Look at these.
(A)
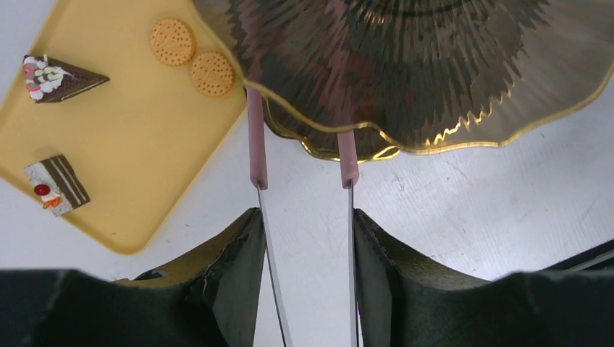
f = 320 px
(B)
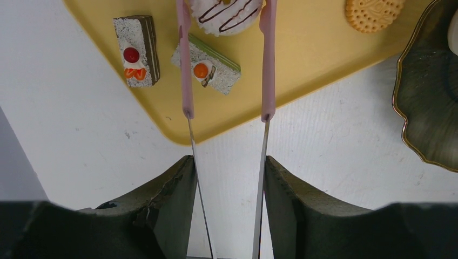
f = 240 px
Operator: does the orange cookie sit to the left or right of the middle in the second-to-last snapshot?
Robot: left
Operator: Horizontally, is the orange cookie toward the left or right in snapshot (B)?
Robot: right
